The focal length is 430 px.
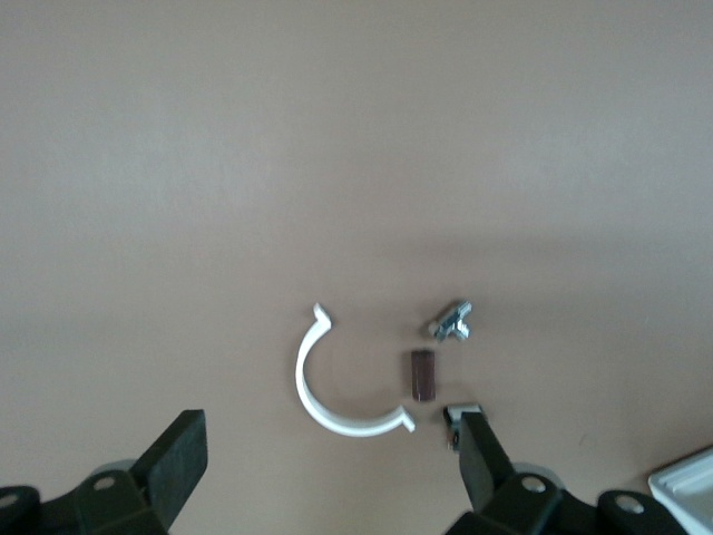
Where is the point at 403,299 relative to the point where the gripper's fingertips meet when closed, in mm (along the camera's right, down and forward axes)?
(65, -28, 379)

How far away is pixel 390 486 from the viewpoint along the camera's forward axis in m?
0.58

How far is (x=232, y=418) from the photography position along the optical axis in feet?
1.81

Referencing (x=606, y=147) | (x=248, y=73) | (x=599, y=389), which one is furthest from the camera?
(x=599, y=389)

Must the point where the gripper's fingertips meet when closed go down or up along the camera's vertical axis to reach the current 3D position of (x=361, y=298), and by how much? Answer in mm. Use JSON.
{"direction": "up", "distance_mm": 30}

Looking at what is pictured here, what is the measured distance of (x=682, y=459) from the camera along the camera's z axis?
0.61 meters

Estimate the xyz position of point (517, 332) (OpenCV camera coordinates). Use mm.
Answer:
(205, 79, 561)

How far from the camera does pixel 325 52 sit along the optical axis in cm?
49.0

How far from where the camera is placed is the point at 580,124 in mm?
524

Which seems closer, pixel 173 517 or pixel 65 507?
pixel 65 507

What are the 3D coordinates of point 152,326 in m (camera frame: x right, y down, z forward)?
(-0.255, 0.066, 0.527)

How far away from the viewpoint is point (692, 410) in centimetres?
59.8

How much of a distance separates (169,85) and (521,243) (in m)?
0.46

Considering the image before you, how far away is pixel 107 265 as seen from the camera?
51.2cm

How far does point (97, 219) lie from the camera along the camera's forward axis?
502 mm

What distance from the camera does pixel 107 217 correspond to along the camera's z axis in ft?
1.65

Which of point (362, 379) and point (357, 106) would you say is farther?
point (362, 379)

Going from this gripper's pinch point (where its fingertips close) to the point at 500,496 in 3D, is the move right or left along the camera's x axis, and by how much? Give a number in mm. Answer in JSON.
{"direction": "right", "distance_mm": 44}

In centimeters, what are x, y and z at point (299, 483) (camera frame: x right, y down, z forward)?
(-8.1, 28.2, 57.4)

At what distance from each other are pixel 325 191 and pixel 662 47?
17.34 inches

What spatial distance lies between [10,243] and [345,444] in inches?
18.65

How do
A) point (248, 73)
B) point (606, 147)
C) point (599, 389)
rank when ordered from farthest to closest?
point (599, 389) > point (606, 147) > point (248, 73)

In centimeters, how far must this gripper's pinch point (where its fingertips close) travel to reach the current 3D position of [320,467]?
45.5

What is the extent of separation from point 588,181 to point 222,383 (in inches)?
20.71

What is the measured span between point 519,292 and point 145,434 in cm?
51.2

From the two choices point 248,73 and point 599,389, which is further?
point 599,389

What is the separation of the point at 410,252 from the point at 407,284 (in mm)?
41
